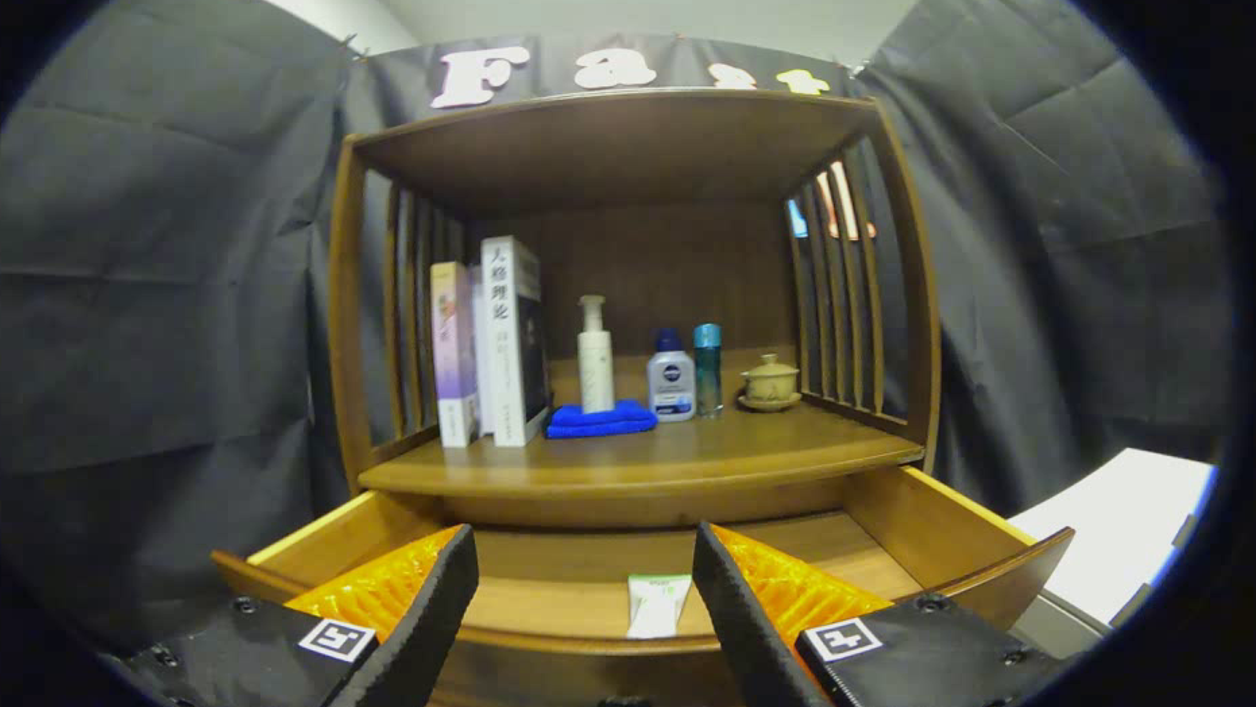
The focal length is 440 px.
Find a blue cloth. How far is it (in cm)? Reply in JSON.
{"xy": [575, 424], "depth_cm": 52.1}
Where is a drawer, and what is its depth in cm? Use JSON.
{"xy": [887, 529], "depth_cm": 31.9}
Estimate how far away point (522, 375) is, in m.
0.50
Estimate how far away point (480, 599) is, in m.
0.32
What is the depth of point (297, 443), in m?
0.74
